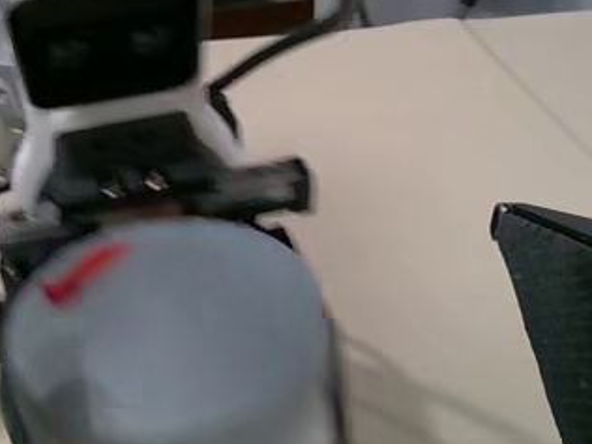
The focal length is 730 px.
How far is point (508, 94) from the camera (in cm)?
54.0
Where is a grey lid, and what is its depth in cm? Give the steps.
Position in the image: (188, 355)
Edge pixels: (6, 358), (327, 328)
Size in the image = sqrt((327 - 6)^2 + (358 - 328)^2) = 322 px
Real size: about 4.8 cm
Depth = focal length * real size / size in the image = 730 * 4.8 / 322 = 10.9 cm
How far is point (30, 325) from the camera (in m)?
0.113
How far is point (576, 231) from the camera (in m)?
0.084
